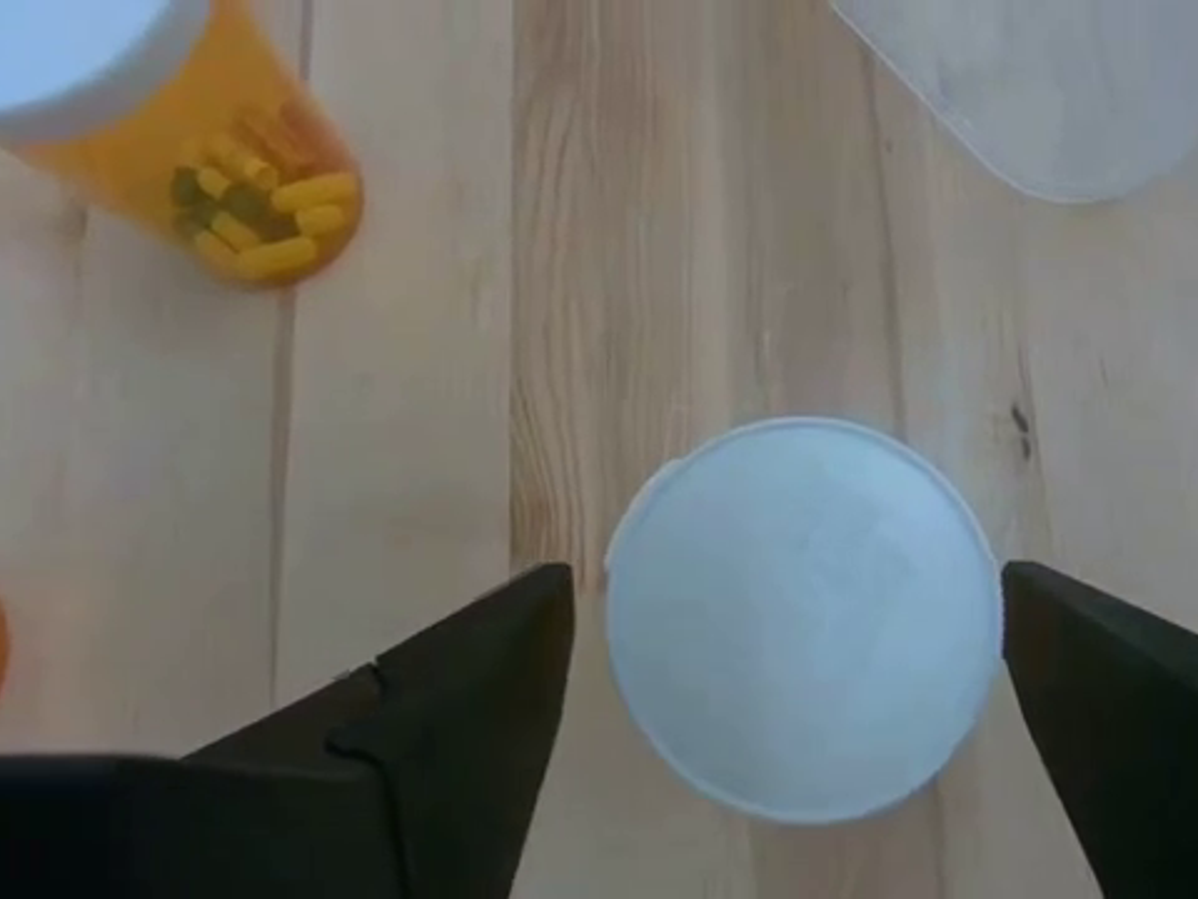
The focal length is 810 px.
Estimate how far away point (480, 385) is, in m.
0.16
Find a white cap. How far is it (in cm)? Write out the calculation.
Pixel: (804, 600)
Endpoints: (803, 420), (803, 822)
Size in the image = 822 - 420 = 402 px
True size ≈ 4.4 cm
Depth = focal length · true size / size in the image = 810 · 4.4 / 402 = 8.9 cm
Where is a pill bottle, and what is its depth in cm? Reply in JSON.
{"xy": [141, 96], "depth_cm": 10.5}
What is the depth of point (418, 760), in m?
0.06
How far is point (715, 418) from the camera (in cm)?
16.2
